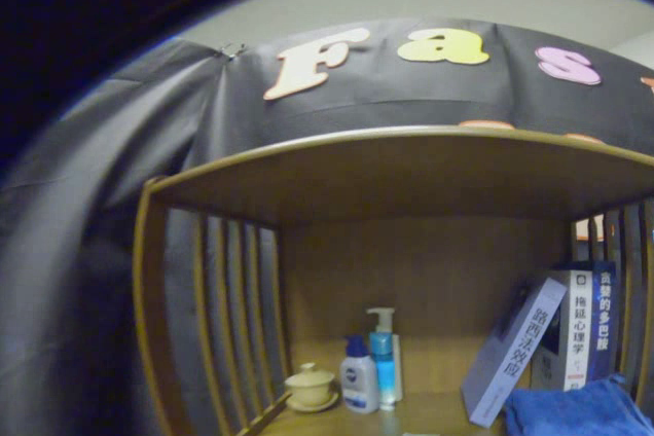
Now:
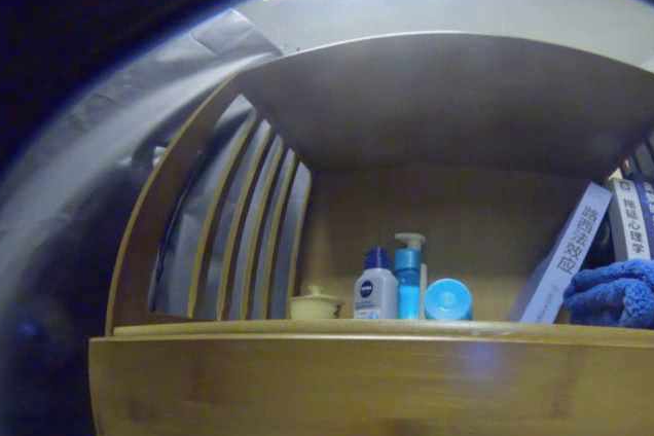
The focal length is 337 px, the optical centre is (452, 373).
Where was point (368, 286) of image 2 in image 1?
[352, 373]
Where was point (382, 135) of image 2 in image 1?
[340, 203]
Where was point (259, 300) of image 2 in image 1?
[265, 385]
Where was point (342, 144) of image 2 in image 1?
[301, 210]
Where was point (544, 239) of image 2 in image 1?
[505, 293]
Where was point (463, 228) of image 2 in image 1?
[429, 287]
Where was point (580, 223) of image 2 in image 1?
[530, 327]
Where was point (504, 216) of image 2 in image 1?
[468, 271]
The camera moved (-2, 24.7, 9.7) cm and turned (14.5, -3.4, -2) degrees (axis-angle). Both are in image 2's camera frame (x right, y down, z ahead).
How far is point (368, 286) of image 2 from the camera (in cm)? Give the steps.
Same point in image 1: (352, 373)
Lens distortion: too large to triangulate
Depth ≈ 40.7 cm
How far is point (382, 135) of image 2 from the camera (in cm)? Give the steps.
Same point in image 1: (340, 203)
Lens distortion: too large to triangulate
Depth ≈ 38.4 cm
